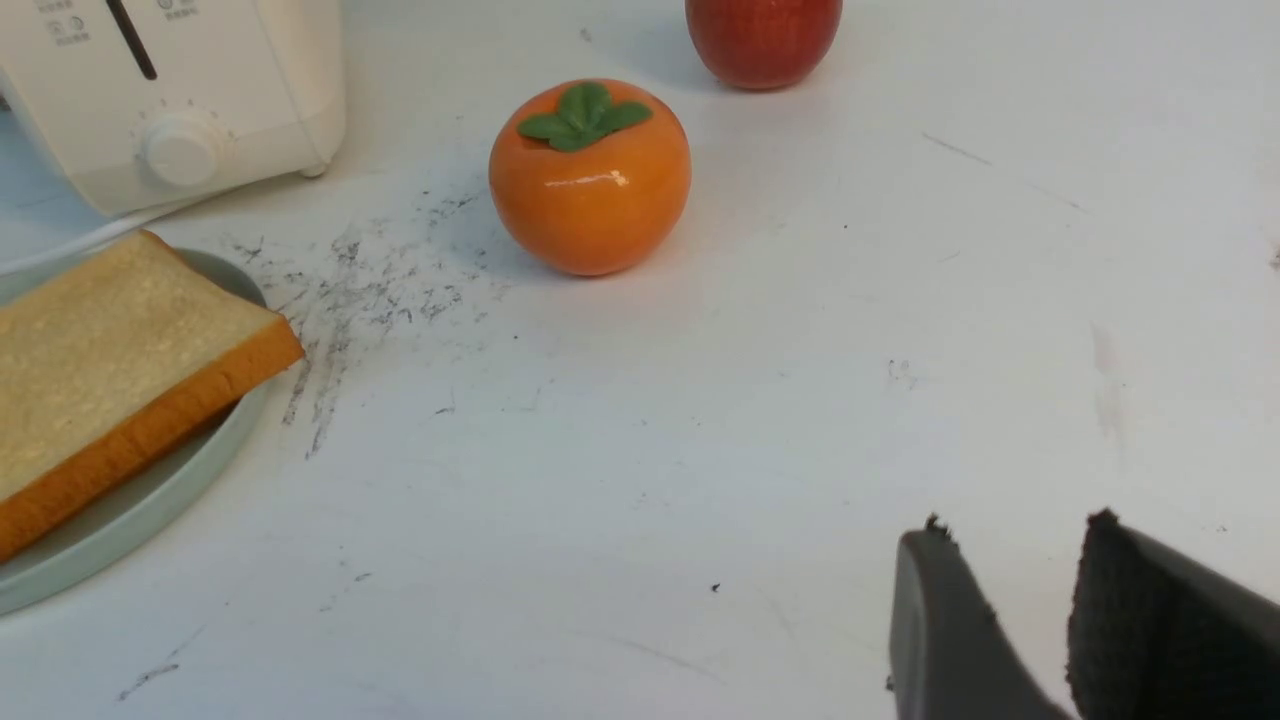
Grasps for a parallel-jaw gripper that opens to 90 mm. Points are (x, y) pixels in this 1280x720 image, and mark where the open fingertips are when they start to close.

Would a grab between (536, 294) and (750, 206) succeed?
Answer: No

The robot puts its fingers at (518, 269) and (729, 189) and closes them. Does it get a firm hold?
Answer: No

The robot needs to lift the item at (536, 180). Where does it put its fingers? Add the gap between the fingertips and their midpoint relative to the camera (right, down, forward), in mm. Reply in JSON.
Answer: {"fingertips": [[484, 209], [703, 167]], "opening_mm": 90, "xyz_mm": [-26, -76, 367]}

